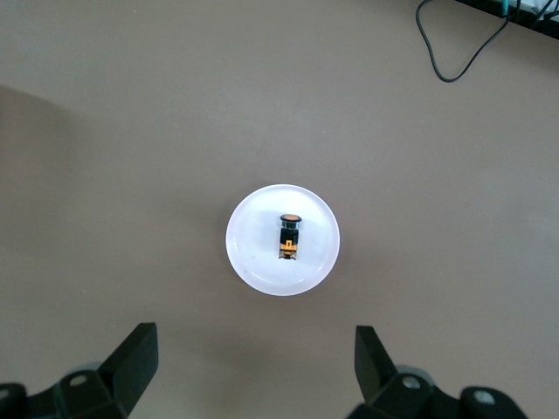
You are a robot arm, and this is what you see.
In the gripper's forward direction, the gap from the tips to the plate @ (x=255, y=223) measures 398 mm.
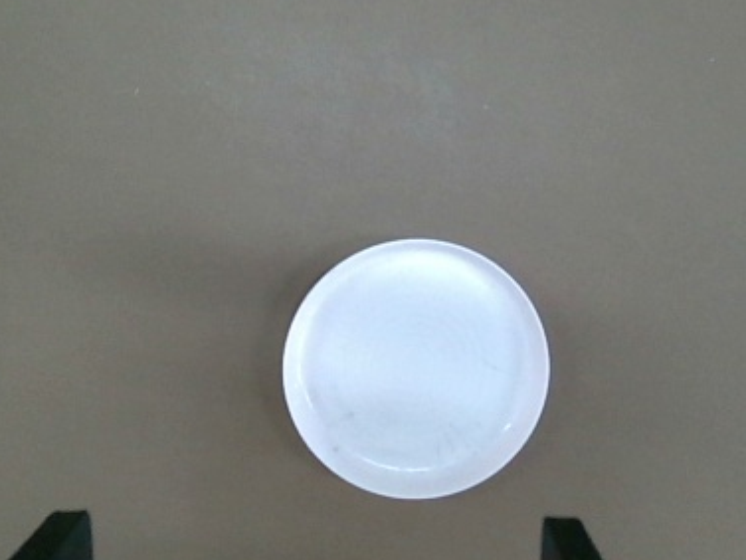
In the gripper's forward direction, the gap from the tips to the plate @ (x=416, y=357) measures 374 mm.
